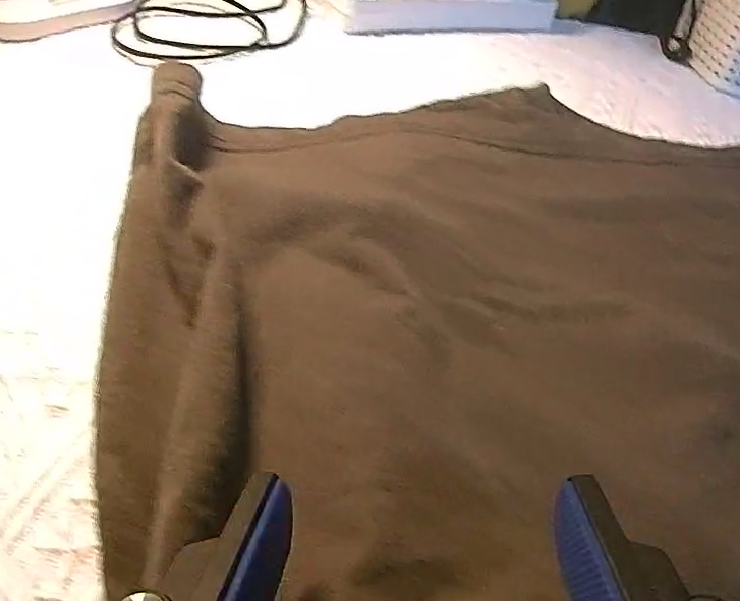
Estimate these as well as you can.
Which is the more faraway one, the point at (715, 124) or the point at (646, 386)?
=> The point at (715, 124).
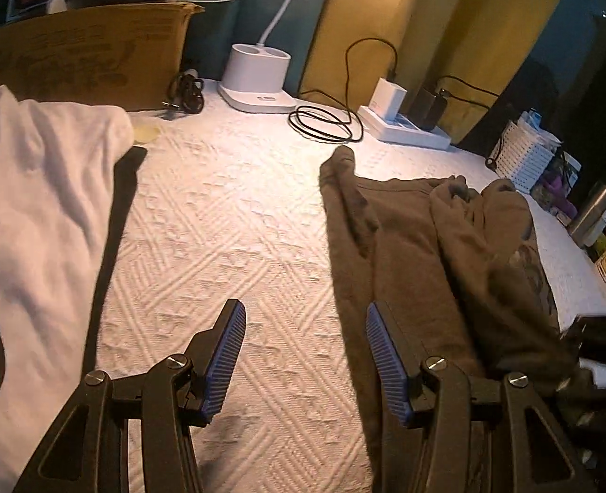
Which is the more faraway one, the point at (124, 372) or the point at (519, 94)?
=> The point at (519, 94).
